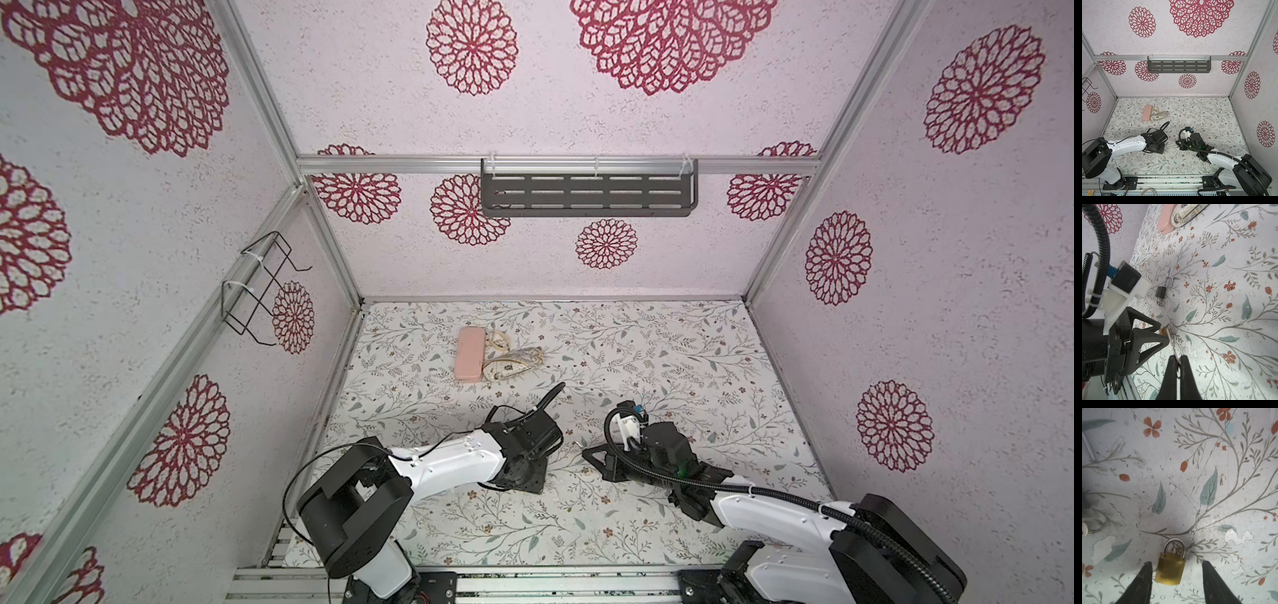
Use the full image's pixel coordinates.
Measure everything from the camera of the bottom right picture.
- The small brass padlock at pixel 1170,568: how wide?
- Approx. 2.4cm
